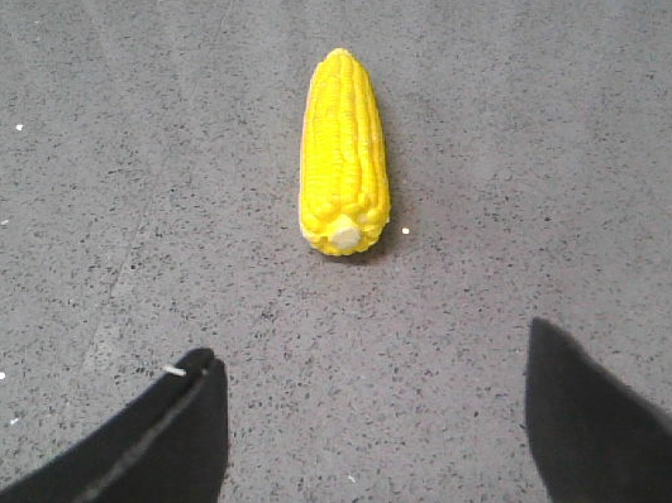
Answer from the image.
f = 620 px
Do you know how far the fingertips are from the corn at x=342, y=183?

It measures 0.207 metres.

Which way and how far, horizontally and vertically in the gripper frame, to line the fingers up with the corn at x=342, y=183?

It's 0.018 metres to the left and 0.023 metres down in the gripper's frame.

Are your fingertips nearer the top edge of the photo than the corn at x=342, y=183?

No.

